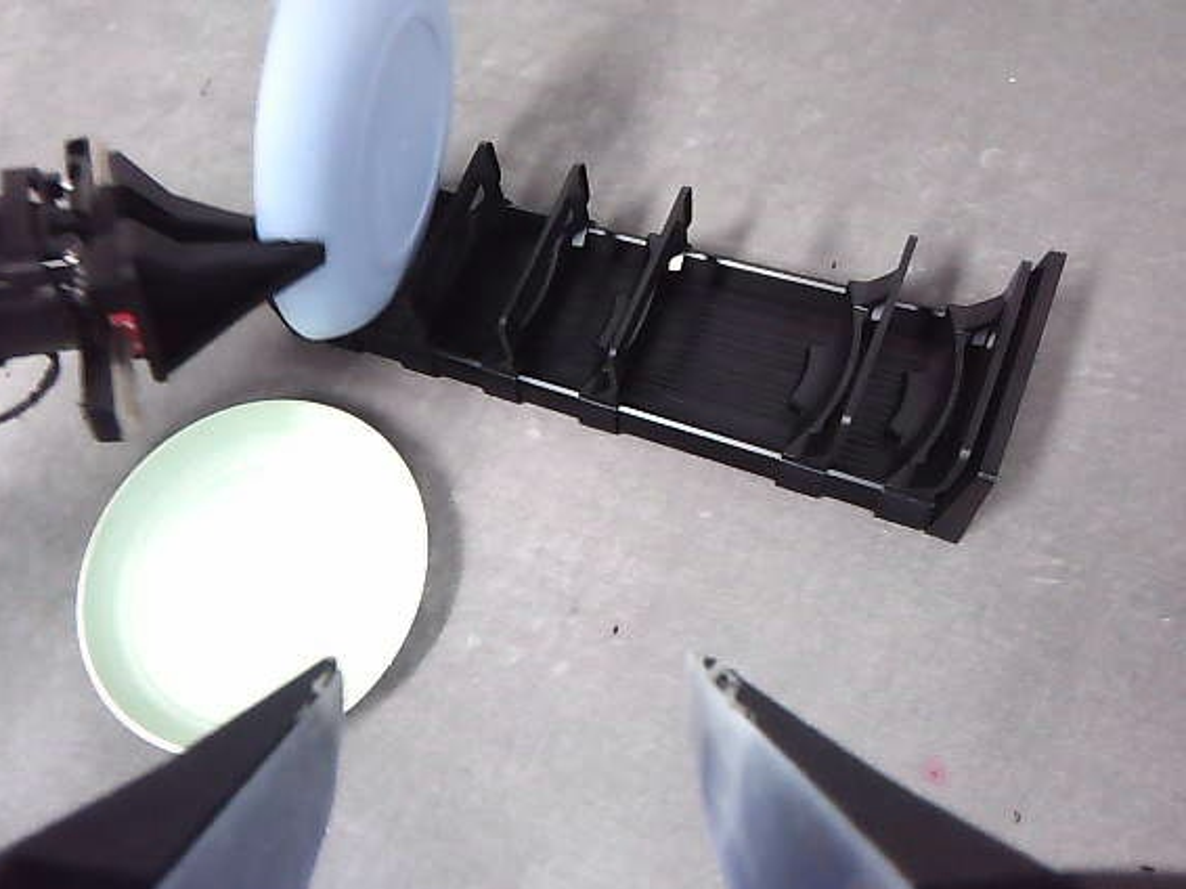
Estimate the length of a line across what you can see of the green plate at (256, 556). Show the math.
Actual span ~ 19.6 cm
Edge pixels: (77, 609), (427, 525)
Apparent span = sqrt((427 - 77)**2 + (609 - 525)**2) = 360 px
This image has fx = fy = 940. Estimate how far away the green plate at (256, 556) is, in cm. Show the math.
Depth = focal length * actual span / apparent span = 940 * 19.6 / 360 = 51.2 cm
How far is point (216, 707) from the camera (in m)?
0.509
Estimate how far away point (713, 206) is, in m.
0.564
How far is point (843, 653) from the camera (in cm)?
45.8
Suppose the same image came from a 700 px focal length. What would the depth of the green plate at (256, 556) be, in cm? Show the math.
Depth = focal length * actual span / apparent span = 700 * 19.6 / 360 = 38.1 cm
